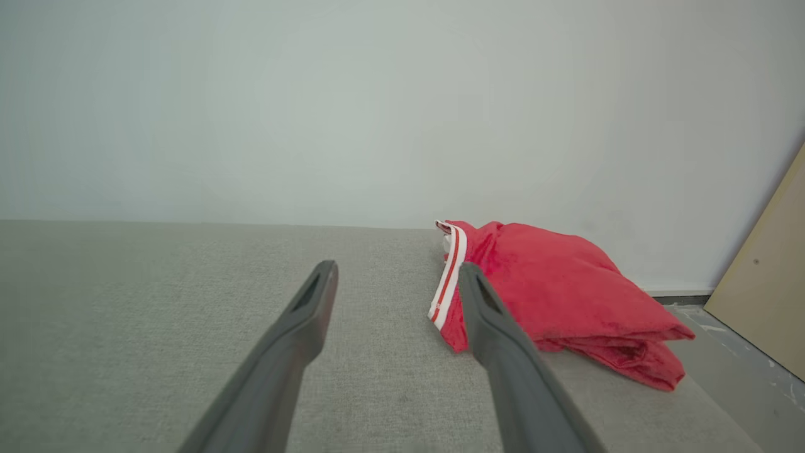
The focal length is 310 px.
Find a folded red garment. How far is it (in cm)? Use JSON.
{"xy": [560, 296], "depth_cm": 26.7}
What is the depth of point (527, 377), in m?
0.065
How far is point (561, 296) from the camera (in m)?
0.268
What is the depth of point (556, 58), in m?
0.597
